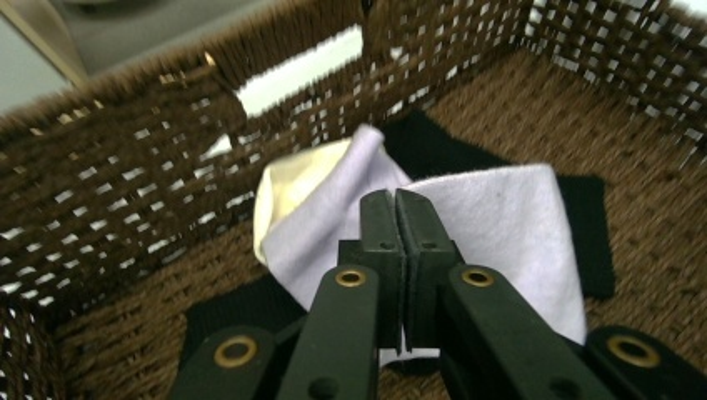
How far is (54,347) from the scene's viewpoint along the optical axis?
195mm

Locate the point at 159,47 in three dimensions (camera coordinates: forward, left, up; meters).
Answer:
(1.368, 0.737, 0.580)

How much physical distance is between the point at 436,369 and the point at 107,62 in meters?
1.627

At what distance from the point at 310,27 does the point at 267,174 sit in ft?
0.267

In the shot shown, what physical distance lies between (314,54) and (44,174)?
0.137m

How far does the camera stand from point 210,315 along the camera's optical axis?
0.615 ft

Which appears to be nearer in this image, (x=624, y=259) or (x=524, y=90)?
(x=624, y=259)

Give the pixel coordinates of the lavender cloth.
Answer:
[501,217]

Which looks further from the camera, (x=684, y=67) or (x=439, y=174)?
(x=684, y=67)

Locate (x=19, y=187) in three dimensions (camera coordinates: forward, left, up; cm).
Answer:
(14.7, 13.6, 0.5)

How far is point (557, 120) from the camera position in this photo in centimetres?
24.8

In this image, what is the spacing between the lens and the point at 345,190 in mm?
169

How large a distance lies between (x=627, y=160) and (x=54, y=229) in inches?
12.69

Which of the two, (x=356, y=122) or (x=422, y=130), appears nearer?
(x=422, y=130)

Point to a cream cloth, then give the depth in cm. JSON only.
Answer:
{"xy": [292, 179], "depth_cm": 21.6}

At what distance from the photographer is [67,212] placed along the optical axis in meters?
0.165

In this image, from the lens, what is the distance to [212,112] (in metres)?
0.174

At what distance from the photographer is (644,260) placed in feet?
0.643

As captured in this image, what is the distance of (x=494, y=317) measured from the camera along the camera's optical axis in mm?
61
